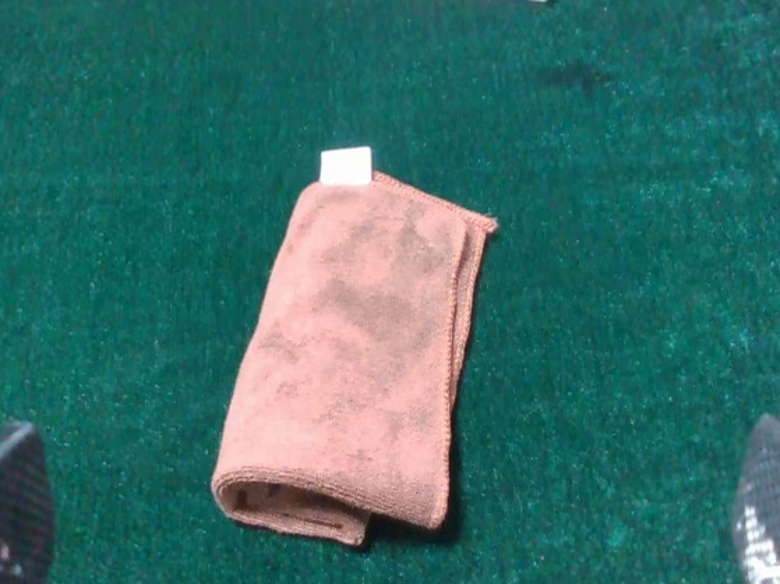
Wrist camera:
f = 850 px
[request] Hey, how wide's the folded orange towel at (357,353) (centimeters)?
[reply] 9.6cm
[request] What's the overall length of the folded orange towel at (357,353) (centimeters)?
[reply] 17.5cm
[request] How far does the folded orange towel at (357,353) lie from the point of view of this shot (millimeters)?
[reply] 374mm
